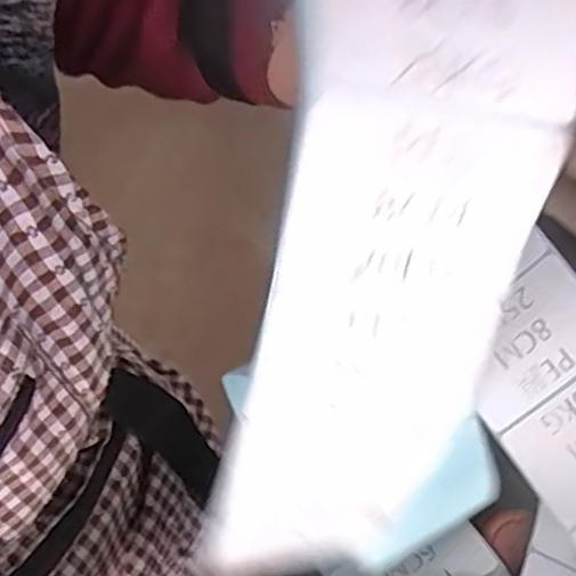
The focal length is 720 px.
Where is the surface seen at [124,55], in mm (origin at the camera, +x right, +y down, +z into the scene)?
(-79, -112, 376)

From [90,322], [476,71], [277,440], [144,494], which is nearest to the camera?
[476,71]

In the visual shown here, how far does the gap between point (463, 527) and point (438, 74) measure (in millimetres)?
242

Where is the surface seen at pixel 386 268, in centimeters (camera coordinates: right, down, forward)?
(2.7, -0.5, 19.5)

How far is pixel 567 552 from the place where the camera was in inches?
12.87

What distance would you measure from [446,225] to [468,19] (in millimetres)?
49

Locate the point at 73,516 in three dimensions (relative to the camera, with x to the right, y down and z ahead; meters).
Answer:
(-0.110, 0.117, 0.371)

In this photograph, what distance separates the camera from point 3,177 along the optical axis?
0.232 m

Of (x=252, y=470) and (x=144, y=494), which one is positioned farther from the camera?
(x=144, y=494)

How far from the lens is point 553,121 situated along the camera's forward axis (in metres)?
0.183

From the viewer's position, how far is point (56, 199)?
0.833ft

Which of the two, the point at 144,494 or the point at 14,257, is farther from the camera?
the point at 144,494

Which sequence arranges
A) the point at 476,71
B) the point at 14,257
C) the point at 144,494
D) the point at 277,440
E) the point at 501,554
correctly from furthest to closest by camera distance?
the point at 144,494, the point at 501,554, the point at 14,257, the point at 277,440, the point at 476,71

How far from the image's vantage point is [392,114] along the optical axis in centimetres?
17.2

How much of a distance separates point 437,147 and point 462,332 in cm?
6.1

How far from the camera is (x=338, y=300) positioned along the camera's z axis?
0.196 metres

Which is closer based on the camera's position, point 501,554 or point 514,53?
point 514,53

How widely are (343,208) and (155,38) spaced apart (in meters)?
0.209

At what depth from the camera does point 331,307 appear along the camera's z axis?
0.645 ft

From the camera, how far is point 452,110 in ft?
0.572

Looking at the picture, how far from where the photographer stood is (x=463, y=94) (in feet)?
0.571

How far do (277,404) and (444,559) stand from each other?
172 millimetres

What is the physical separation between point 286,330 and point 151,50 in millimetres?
213
